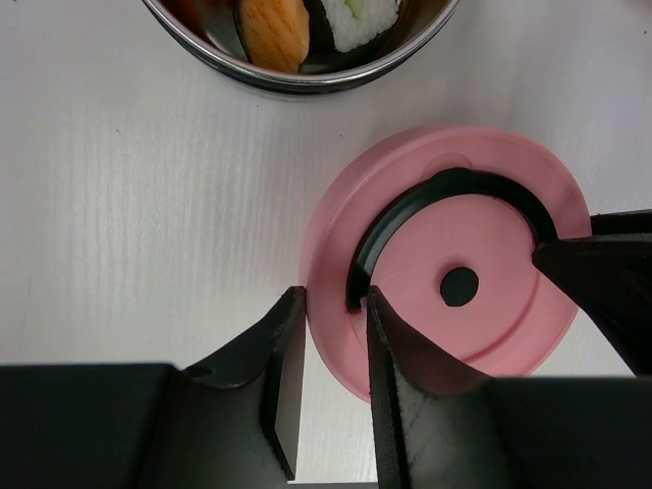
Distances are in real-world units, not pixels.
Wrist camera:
The point at [468, 374] from the point at [95, 271], distance? Round it. Spell it out. Answer: eighteen centimetres
How much extra distance from the camera does the point at [15, 240] have compared with the point at [341, 233]? Round it. Spell it out. Answer: four centimetres
What depth would a depth sensor at the camera report for the point at [468, 374]? Round it. Spell it out. Answer: seven centimetres
